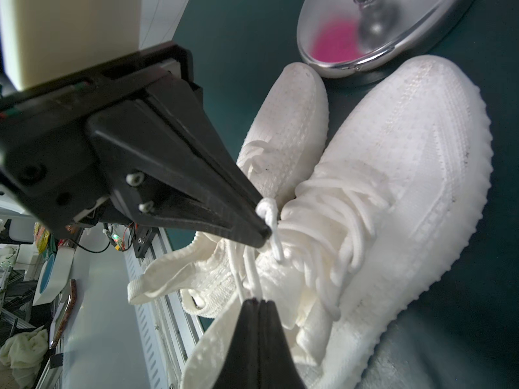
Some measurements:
Q: How big is the gap between the gripper tips and the shoe at [283, 147]?
[1] 6.9 centimeters [2] 12.5 centimeters [3] 22.8 centimeters
A: [2] 12.5 centimeters
